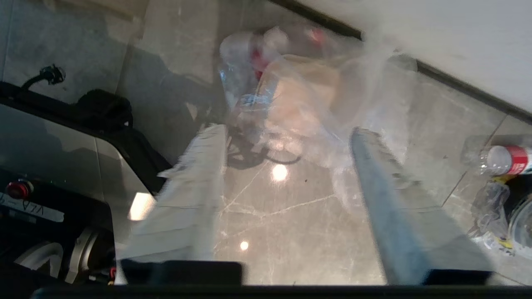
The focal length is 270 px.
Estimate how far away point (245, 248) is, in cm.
71.5
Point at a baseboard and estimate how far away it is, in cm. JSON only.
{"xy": [457, 85], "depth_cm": 58.5}
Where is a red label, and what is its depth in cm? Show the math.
Location: (518, 160)
Endpoints: (516, 146), (518, 174)
Size in pixels = √((518 − 516)² + (174 − 146)²) = 28 px
Actual size ≈ 6.1 cm
Distance = focal length × actual size / size in pixels = 270 × 6.1 / 28 = 58.8 cm
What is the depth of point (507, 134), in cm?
61.3
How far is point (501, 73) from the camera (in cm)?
41.2
